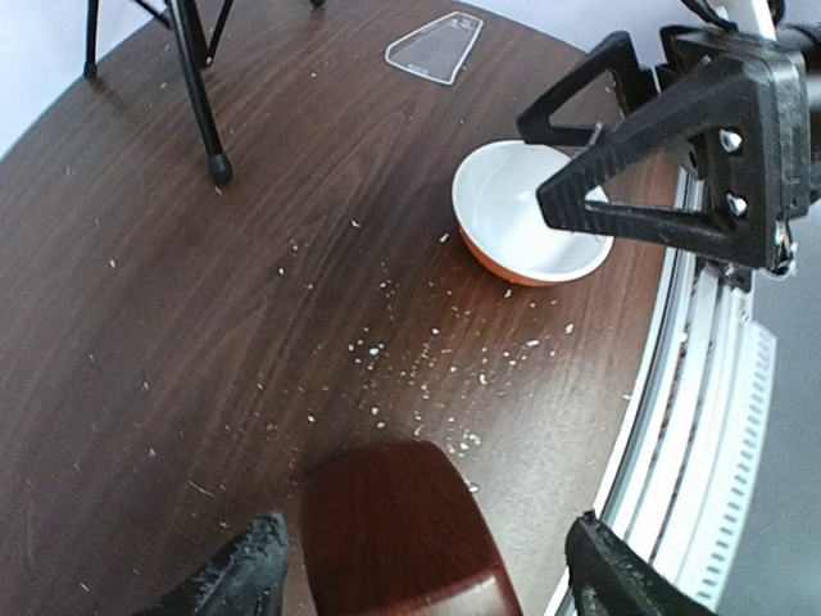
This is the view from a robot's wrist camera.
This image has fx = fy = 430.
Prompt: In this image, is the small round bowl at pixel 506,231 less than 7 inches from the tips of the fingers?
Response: no

